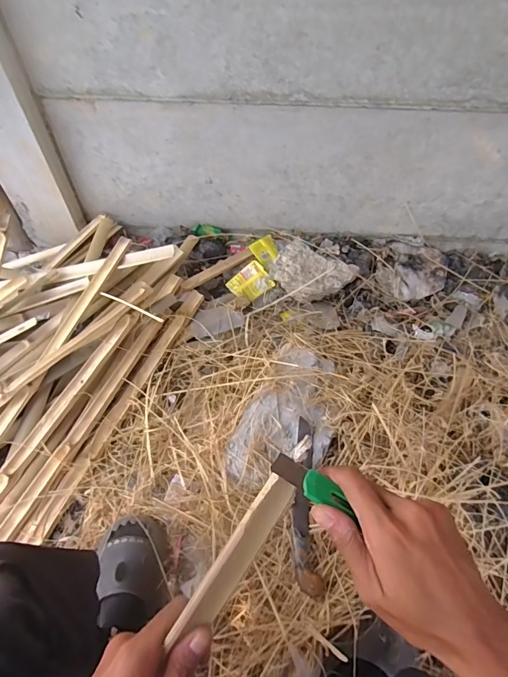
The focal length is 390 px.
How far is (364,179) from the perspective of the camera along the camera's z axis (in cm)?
108.4

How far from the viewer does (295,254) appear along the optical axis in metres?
1.116

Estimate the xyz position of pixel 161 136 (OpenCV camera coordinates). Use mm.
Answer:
(-245, -536, 1038)

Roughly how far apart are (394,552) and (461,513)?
22.91 inches

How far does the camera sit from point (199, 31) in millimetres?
833

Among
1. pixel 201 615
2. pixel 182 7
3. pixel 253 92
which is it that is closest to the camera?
pixel 201 615

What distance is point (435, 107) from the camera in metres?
0.926

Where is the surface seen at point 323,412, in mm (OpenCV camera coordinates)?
(154, 162, 859)

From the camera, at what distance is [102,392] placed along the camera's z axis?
0.907 m

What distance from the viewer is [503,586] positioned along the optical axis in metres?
0.718

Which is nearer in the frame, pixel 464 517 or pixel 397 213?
pixel 464 517

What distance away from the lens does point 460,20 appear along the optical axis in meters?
0.791

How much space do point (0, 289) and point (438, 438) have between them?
1.057m

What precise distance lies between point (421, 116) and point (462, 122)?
100mm

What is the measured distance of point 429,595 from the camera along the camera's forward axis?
256mm

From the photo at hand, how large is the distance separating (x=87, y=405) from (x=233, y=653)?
1.895ft

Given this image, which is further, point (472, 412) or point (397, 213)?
point (397, 213)

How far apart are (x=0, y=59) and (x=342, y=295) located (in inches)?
38.68

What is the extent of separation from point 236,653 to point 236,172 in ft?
3.646

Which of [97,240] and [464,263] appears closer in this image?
[97,240]

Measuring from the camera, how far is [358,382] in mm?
868

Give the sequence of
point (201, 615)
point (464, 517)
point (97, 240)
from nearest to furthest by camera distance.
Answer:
point (201, 615) → point (464, 517) → point (97, 240)

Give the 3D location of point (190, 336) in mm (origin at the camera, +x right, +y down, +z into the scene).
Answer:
(-170, -6, 1050)
